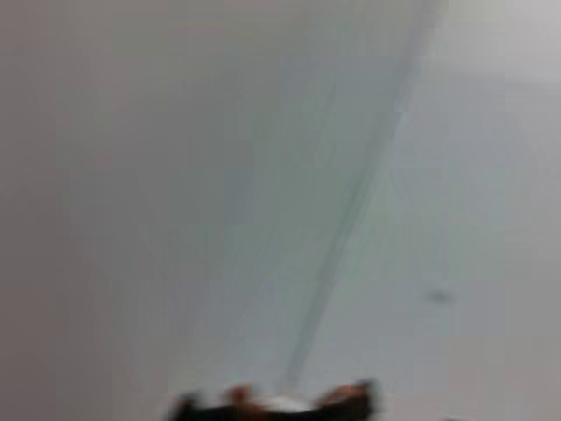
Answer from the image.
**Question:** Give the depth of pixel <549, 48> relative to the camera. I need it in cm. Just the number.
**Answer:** 83.7

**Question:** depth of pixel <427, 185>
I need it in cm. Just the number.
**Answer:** 91.3

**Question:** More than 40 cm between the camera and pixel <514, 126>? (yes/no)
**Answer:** yes

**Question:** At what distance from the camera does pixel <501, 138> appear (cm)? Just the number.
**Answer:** 86.2

